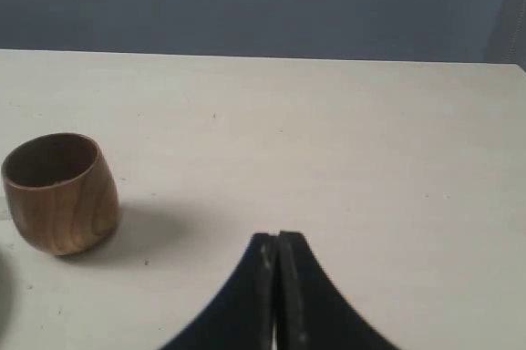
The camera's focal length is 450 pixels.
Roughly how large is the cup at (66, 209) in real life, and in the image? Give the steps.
Physical span ≈ 9.3 cm
Endpoints: (41, 136), (80, 251)
Span in the image = √((80 − 41)² + (251 − 136)²) = 121 px
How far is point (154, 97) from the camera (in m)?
0.570
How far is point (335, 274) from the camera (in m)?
0.348
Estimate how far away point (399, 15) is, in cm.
91.5
